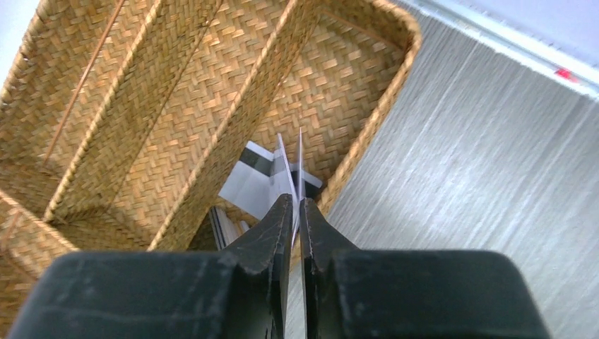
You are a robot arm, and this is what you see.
- the brown woven tray @ (148,82) fingertip range (millimetres): 170
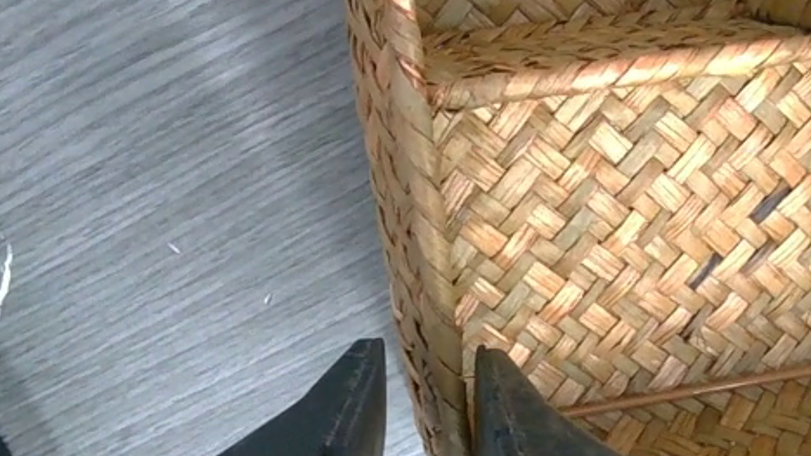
- the brown woven tray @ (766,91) fingertip range (millimetres): 100
